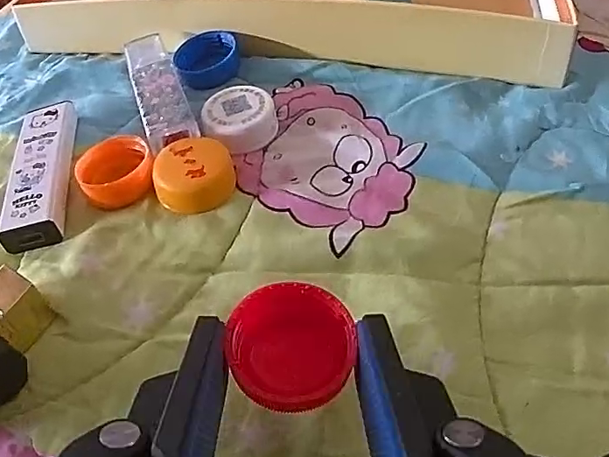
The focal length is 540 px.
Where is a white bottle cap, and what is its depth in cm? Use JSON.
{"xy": [238, 116], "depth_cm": 20.6}
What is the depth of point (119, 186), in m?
0.187
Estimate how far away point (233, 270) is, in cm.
16.9
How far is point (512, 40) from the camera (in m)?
0.212
